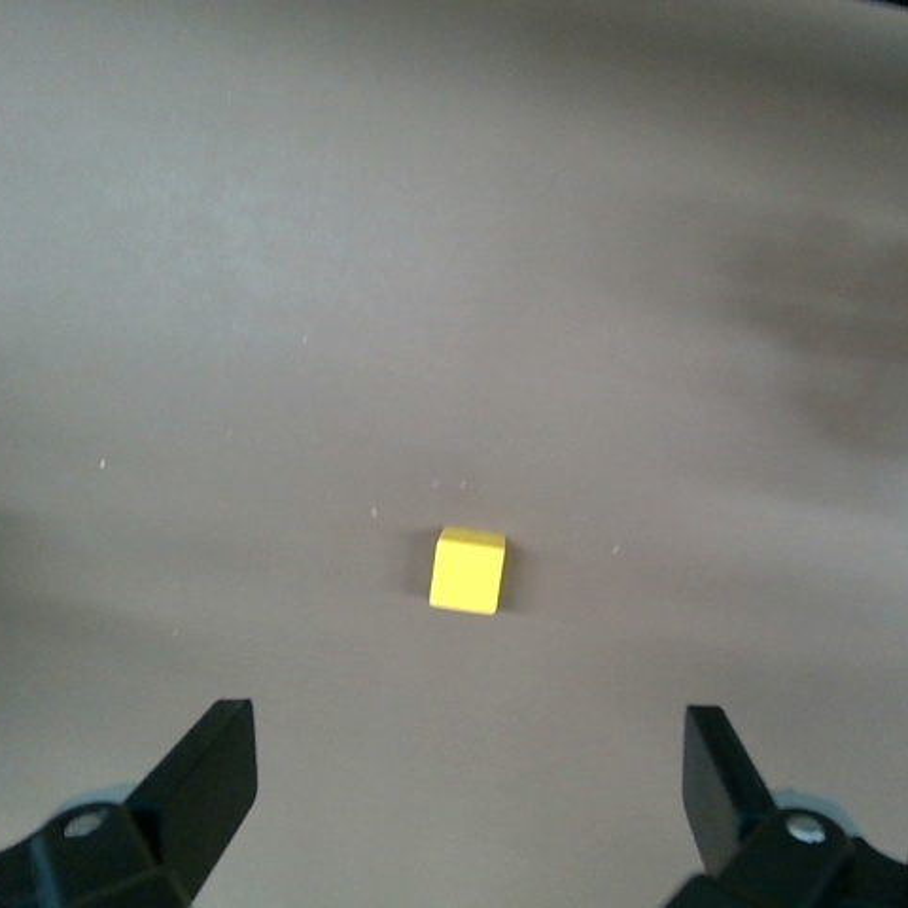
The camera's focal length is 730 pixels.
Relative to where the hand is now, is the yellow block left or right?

left

